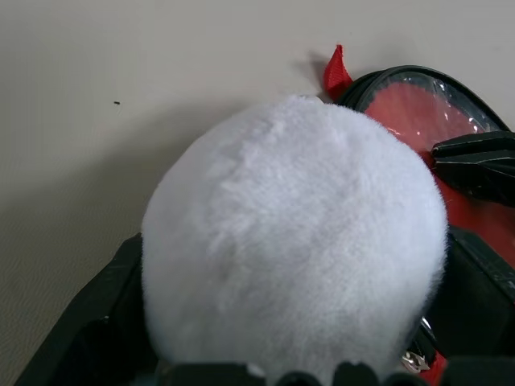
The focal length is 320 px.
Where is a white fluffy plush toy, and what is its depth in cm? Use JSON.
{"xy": [294, 242], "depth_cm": 6.0}
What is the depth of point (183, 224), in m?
0.061
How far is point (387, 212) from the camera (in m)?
0.064
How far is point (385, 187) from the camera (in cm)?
6.5
